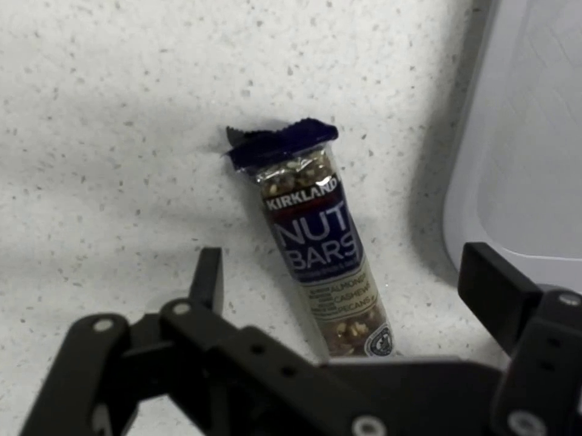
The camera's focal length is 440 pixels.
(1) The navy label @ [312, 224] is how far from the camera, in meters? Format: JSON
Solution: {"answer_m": 0.183}
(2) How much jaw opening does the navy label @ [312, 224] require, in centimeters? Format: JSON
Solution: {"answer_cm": 3.3}
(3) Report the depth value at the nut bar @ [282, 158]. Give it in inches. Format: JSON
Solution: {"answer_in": 6.9}
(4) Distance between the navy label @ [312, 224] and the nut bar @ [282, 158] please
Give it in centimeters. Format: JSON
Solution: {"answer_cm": 3.0}
